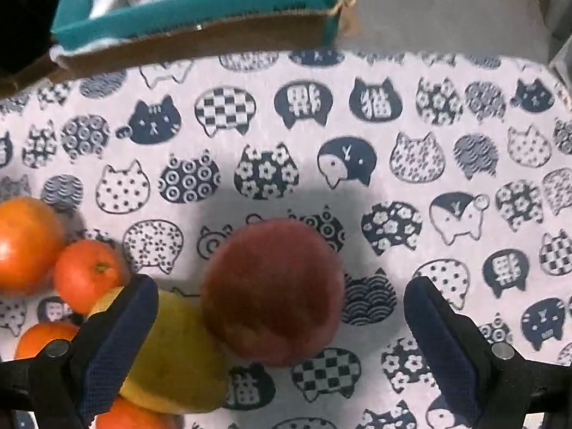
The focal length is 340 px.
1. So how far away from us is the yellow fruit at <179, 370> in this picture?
12.8 centimeters
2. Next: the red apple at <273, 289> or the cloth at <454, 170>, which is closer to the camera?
The red apple
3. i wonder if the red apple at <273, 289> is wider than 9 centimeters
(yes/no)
No
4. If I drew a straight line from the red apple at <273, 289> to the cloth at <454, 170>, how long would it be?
16.1 centimeters
